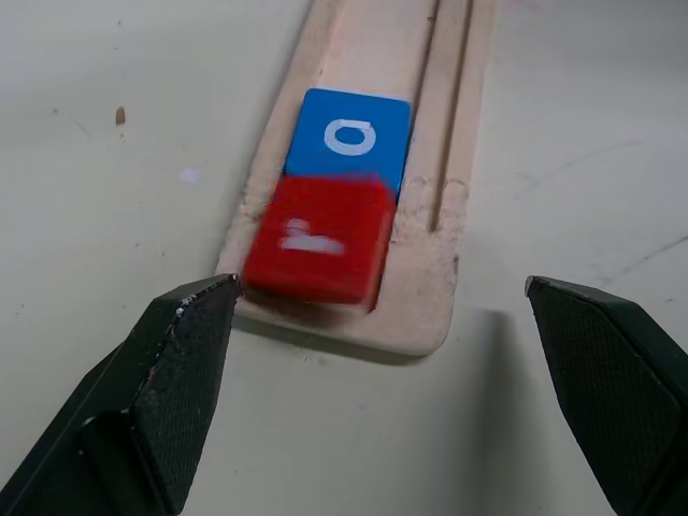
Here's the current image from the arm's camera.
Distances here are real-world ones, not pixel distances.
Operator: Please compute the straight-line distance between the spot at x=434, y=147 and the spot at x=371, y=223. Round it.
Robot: around 4 cm
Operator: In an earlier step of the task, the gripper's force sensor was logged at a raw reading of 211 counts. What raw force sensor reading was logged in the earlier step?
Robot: 211 counts
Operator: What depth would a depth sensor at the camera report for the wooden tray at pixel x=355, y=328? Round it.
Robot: around 10 cm
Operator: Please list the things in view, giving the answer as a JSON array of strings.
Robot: ["red block with a white marking", "blue block with a white ring-shaped marking", "light-coloured grooved tray", "pale work surface", "two dark gripper jaws"]
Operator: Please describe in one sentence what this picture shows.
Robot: A gripper with two dark jaws is positioned over a pale surface, near a light-coloured grooved tray holding a blue block and a red block with white markings.
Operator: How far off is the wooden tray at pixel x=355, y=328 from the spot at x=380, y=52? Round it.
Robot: around 9 cm
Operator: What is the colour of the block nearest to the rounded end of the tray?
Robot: Red
